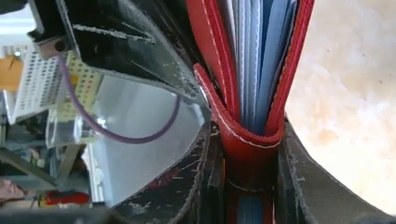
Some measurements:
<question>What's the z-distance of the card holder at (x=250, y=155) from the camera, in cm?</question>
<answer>around 11.7 cm</answer>
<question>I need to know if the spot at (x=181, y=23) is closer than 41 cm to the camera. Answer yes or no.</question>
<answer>yes</answer>
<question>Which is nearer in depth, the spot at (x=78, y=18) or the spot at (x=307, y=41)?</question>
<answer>the spot at (x=78, y=18)</answer>
